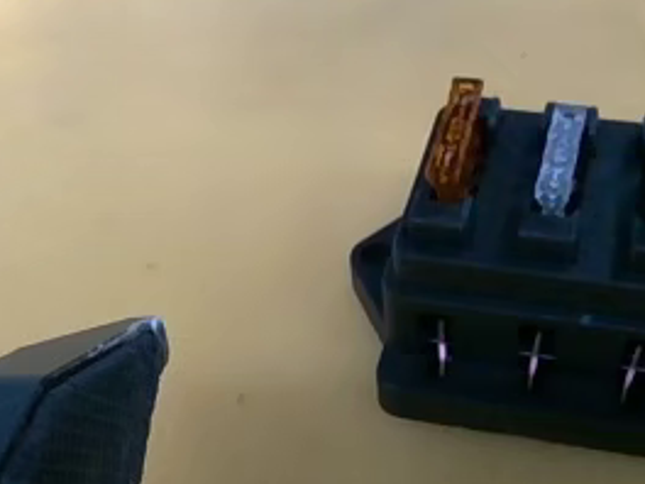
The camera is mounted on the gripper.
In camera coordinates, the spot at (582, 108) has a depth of 14.2 cm.
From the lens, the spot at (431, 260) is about 13.3 cm away.
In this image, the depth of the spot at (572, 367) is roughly 13.6 cm.
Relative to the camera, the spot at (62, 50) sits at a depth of 22.6 cm.
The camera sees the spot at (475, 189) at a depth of 14.0 cm.
